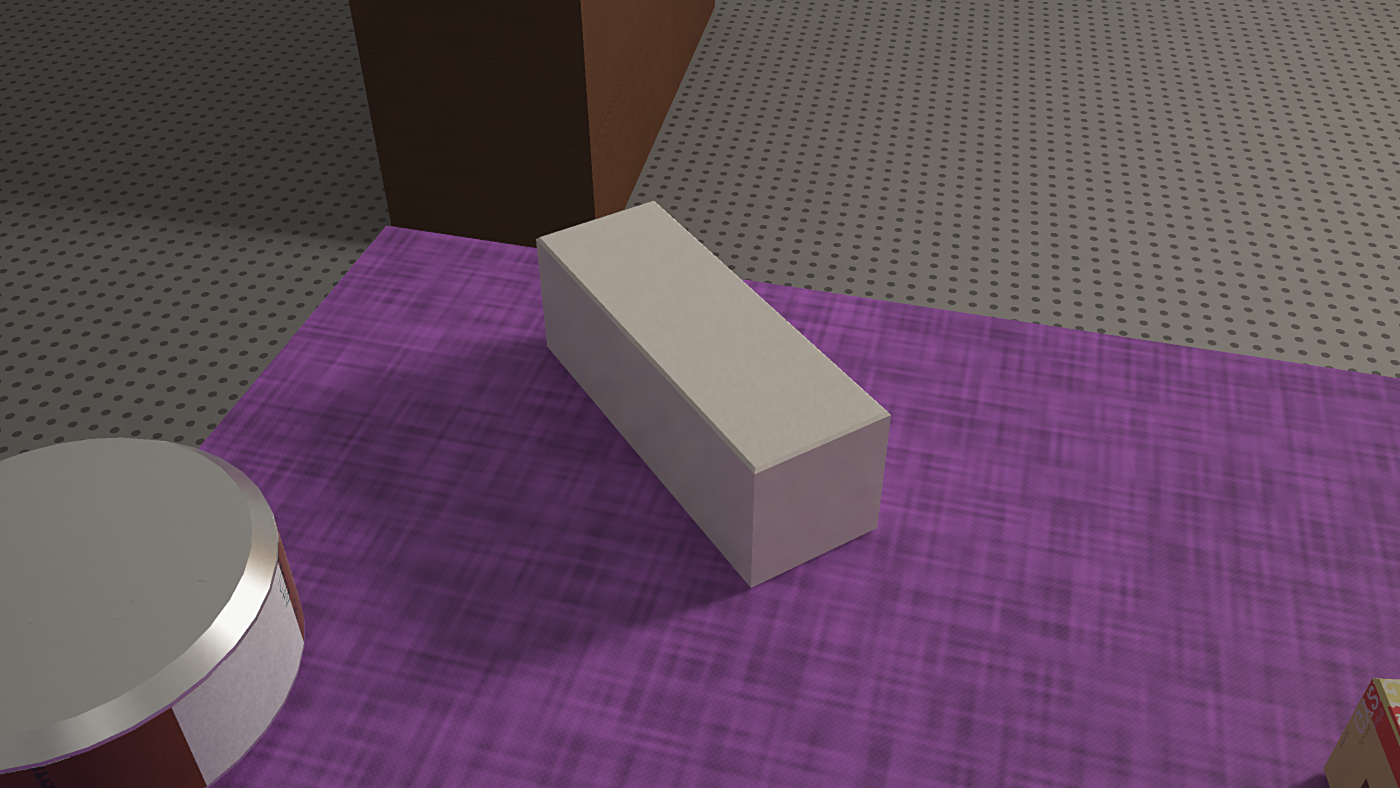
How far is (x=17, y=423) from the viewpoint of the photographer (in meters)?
1.34

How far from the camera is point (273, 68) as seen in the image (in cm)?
197.6

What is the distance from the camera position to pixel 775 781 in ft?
0.82

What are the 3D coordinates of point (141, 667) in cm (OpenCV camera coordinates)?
(-10.1, 4.9, 22.8)

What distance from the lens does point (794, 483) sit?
273mm

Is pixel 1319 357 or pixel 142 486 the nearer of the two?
pixel 142 486

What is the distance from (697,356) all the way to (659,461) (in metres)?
0.03

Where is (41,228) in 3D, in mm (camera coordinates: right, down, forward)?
(-845, -212, 1627)

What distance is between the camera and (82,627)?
0.23m

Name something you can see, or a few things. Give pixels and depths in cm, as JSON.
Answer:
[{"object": "block", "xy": [714, 390], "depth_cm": 28.4}]

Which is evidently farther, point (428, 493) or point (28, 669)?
point (428, 493)

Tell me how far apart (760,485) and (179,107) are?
6.056ft

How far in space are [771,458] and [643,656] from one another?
0.05 metres

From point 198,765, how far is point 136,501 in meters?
0.06

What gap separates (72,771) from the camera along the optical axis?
0.728 ft

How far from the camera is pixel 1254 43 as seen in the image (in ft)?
6.65

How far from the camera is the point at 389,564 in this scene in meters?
0.29

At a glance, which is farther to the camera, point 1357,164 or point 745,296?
point 1357,164
